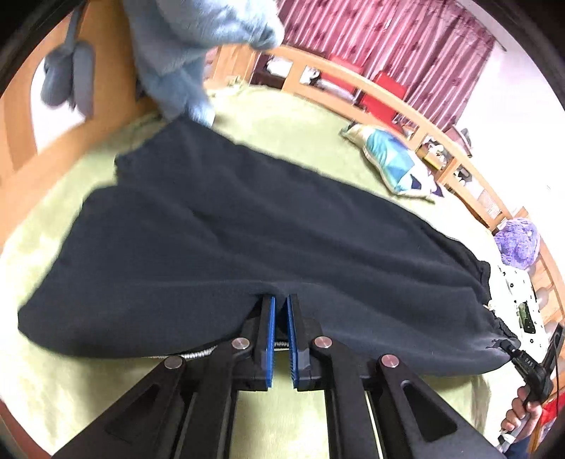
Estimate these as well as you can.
Identify the one closer to the camera: the point at (272, 197) or the point at (271, 248).
A. the point at (272, 197)
B. the point at (271, 248)
B.
I want to know how far the point at (412, 382) is from the point at (135, 309).
A. 11.1 in
B. 6.9 in
C. 28.6 in
D. 17.8 in
B.
What's the z-distance of the point at (237, 89) from the camera?
A. 27.4 in
B. 9.8 in
C. 16.3 in
A.
what is distance of the point at (412, 382) to the camera
A. 2.0 in
B. 1.2 in
A.
Which is the more faraway one, the point at (265, 171) or the point at (355, 141)?
A. the point at (355, 141)
B. the point at (265, 171)
A.
